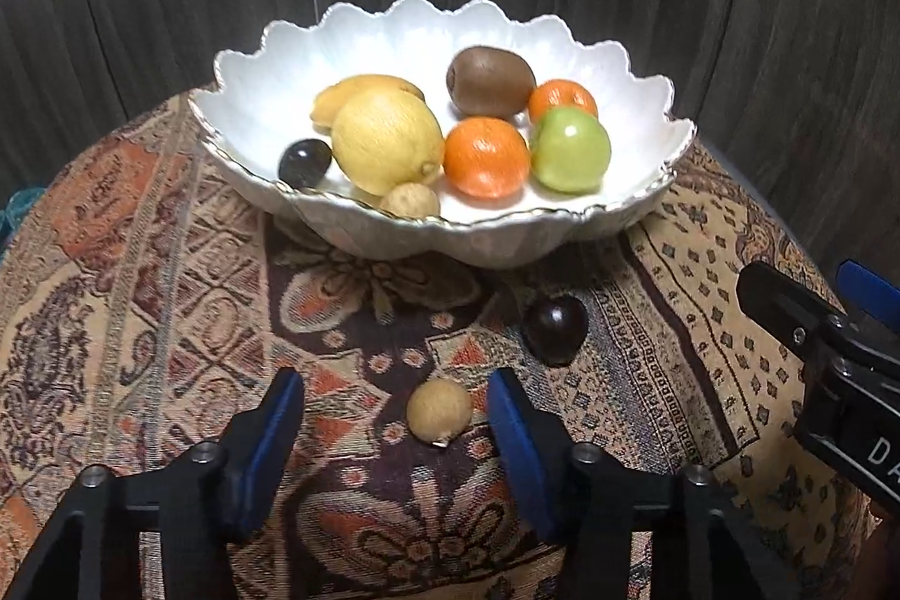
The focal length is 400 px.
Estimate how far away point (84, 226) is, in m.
0.21
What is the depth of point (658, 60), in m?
0.40
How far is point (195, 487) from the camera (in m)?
0.06
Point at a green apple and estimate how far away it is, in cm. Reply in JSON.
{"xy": [570, 148], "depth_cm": 18.5}
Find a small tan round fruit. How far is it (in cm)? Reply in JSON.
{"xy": [439, 411], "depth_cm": 12.8}
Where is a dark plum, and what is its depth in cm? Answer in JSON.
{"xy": [555, 329], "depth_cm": 14.5}
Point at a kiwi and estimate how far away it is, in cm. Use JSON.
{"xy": [490, 79], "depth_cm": 22.6}
